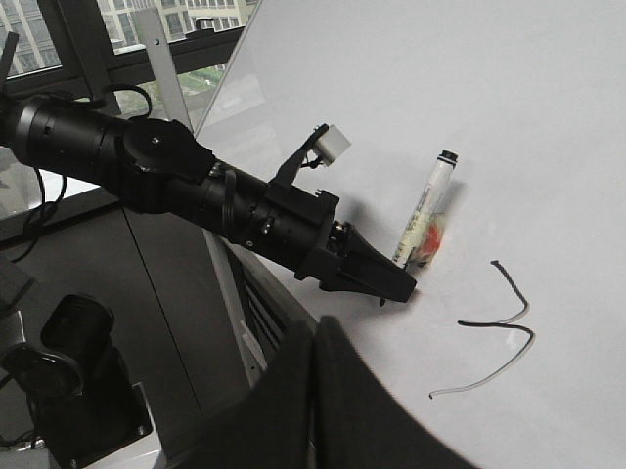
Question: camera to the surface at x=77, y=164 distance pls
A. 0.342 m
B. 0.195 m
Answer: A.

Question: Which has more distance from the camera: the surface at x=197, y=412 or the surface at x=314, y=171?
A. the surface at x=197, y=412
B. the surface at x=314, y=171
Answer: A.

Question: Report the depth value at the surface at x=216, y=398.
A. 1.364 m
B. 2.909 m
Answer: A.

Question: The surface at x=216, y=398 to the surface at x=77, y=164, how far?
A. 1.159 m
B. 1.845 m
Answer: A.

